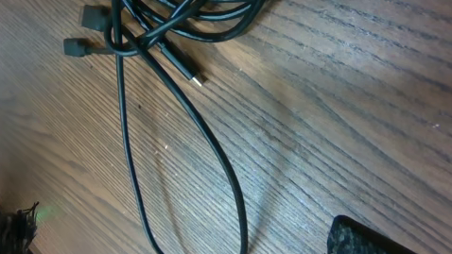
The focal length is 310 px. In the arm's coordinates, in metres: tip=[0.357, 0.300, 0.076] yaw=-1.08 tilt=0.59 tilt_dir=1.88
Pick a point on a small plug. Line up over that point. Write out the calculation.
Small plug: at (94, 15)
Going straight down, the gripper lands at: (268, 142)
Gap right in the image ≈ -0.119 m
Gap up in the image ≈ 0.062 m
Image right, in the arm's axes = (cos(yaw), sin(yaw)) = (cos(-1.08), sin(-1.08)) = (0.471, -0.882)
Image up, in the arm's axes = (-sin(yaw), cos(yaw)) = (0.882, 0.471)
Move = gap right × image right + gap up × image up = -0.119 × (0.471, -0.882) + 0.062 × (0.882, 0.471) = (-0.001, 0.134) m
Goal = tip + move = (0.357, 0.300) + (-0.001, 0.134) = (0.356, 0.434) m
Length of the move = √((-0.001)² + 0.134²) = 0.134 m
Already lined up (within 0.02 m)? 0.134 ≥ 0.02, so no
